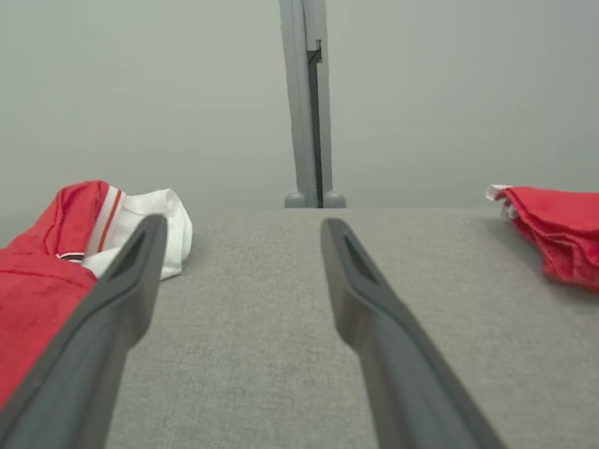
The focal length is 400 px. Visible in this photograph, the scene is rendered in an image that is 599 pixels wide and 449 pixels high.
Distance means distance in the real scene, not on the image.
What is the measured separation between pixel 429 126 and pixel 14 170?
0.83 metres

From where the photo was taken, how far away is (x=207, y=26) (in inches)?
22.88

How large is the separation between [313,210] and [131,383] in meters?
0.27

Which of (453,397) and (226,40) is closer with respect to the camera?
(453,397)

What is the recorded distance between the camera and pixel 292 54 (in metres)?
0.59

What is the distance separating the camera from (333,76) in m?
0.60

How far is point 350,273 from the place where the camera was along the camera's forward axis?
3.46 inches

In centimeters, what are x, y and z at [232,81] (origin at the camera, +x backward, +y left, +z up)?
(-62.1, 11.1, 23.6)

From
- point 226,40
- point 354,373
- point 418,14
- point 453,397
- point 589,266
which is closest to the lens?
point 453,397

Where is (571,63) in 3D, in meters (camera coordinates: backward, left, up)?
(-0.553, -0.365, 0.217)

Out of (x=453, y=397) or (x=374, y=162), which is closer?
(x=453, y=397)

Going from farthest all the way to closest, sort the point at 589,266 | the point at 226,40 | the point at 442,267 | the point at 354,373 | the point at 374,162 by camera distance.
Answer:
the point at 374,162 > the point at 226,40 > the point at 442,267 > the point at 589,266 > the point at 354,373

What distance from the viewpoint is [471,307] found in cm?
27.1

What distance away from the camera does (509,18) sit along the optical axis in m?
0.53

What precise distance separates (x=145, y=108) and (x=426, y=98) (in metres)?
0.47

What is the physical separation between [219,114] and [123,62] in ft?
0.61

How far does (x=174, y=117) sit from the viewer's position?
0.66 meters

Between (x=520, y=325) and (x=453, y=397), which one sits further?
(x=520, y=325)

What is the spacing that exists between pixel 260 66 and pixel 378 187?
283 millimetres

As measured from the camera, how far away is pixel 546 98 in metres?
0.58

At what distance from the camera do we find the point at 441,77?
22.91 inches

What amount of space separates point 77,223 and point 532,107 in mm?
612

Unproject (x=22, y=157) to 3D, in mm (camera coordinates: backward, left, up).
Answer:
(-751, 590, 142)
